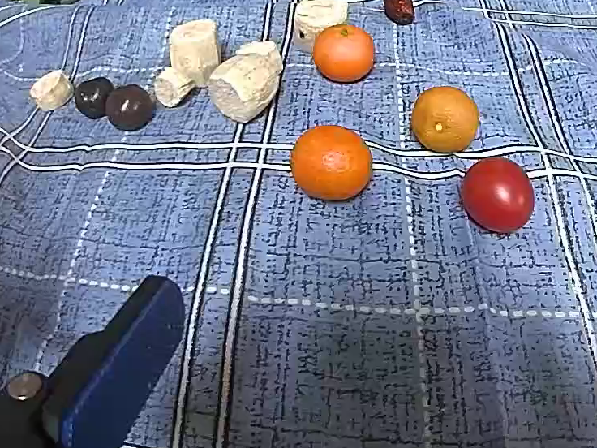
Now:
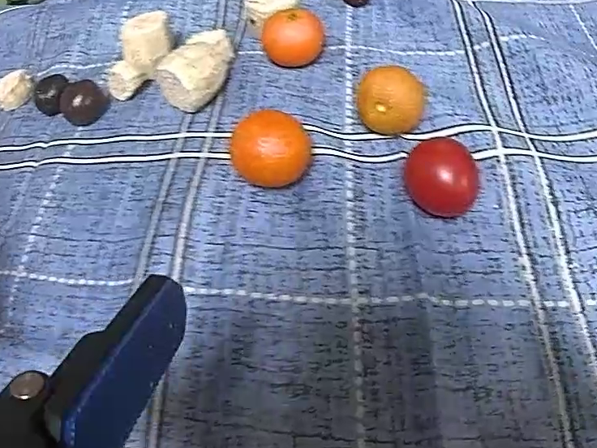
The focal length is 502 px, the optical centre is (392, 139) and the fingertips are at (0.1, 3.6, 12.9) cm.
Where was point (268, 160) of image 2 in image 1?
[332, 174]
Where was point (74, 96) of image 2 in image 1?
[121, 100]
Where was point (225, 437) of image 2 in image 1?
[296, 442]
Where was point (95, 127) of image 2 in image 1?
[142, 133]
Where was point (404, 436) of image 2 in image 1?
[467, 438]
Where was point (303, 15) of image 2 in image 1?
[355, 32]
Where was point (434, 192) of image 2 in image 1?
[492, 209]
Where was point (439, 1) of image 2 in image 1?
[482, 23]
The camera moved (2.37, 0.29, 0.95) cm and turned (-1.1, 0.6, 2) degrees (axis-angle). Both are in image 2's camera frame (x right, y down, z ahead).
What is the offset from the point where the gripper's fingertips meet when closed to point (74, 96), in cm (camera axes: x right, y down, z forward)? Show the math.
Match in image 1: (121, 100)
Lens distortion: too large to triangulate
Depth: about 23.8 cm
Right of the camera: about -17.7 cm
Down from the camera: about -2.4 cm
Offset = (right, down, depth) - fingertips = (-17.7, -2.4, 23.8) - (0.1, 3.6, 12.9) = (-17.8, -6.0, 10.9) cm
Would the fingertips close on that exact spot? no
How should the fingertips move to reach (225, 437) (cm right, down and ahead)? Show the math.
Match in image 1: (296, 442)
Lens distortion: too large to triangulate
Depth: about 13.6 cm
Right of the camera: about -5.4 cm
Down from the camera: about 9.7 cm
Offset = (right, down, depth) - fingertips = (-5.4, 9.7, 13.6) - (0.1, 3.6, 12.9) = (-5.5, 6.1, 0.7) cm
Would the fingertips close on that exact spot? no
